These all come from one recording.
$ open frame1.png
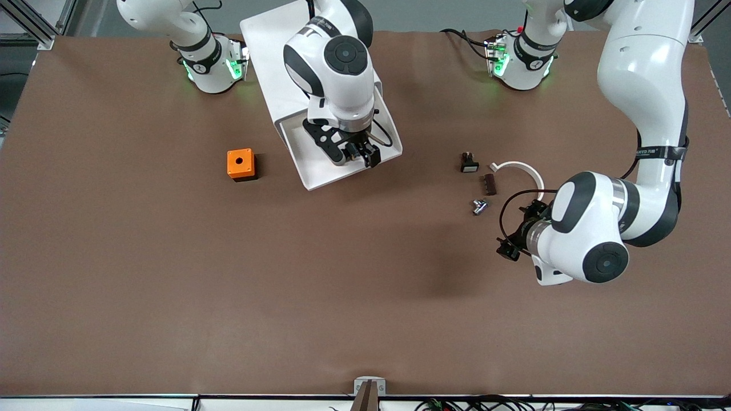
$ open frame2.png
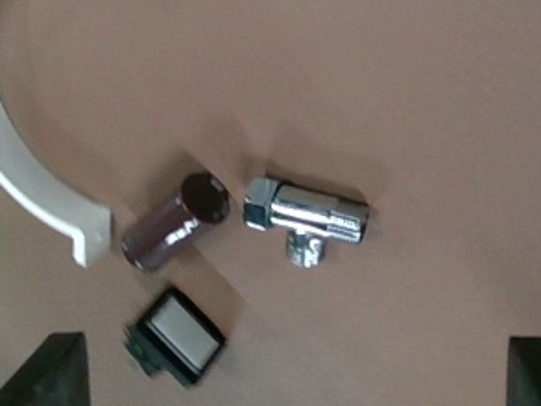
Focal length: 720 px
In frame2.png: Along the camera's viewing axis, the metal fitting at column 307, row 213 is 33.9 cm out.
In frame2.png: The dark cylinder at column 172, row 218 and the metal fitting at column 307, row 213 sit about 7.3 cm from each other.
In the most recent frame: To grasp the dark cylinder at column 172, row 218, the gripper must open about 2.4 cm.
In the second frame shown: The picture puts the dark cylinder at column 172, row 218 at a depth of 36.1 cm.
